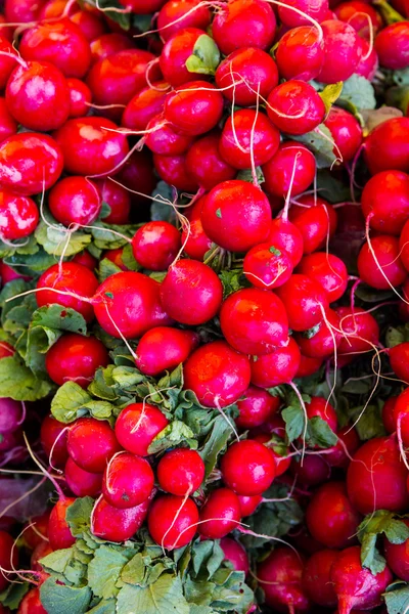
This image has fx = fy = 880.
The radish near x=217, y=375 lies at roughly 15.5 inches from the camera.
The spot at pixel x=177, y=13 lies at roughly 18.7 inches from the camera.
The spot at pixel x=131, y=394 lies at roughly 15.9 inches from the camera.
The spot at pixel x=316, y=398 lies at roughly 17.9 inches from the camera.
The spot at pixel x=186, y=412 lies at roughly 15.8 inches from the camera.
